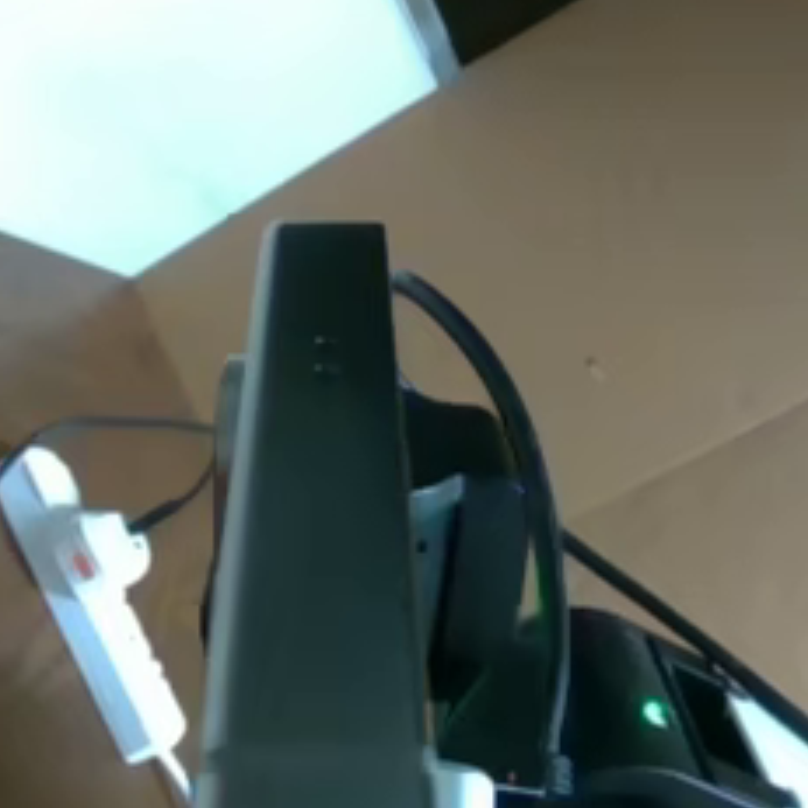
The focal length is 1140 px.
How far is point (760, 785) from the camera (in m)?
0.294
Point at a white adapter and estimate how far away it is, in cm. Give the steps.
Location: (85, 557)
Edge pixels: (36, 449), (178, 738)
Apparent size = √((178 - 36)² + (738 - 449)²) = 322 px
Physical size ≈ 20.5 cm
Depth = focal length · physical size / apparent size = 1140 · 20.5 / 322 = 72.6 cm
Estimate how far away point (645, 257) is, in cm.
101.9
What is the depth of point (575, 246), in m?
1.034
